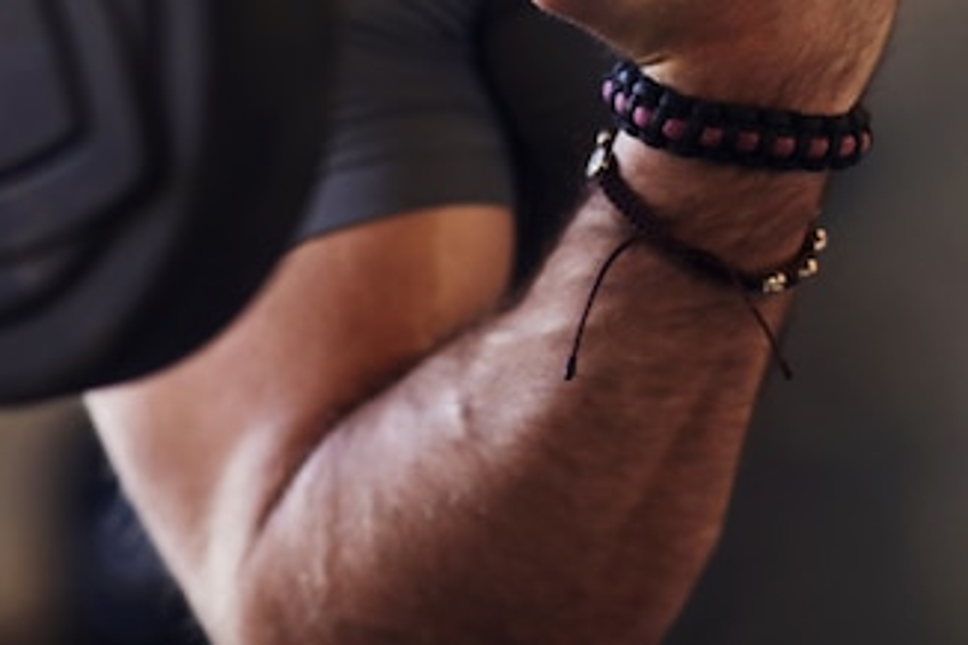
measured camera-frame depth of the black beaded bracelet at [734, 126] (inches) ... 39
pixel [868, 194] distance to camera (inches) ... 47
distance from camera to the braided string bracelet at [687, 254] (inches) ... 40
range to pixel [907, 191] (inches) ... 47
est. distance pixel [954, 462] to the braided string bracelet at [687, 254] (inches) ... 10
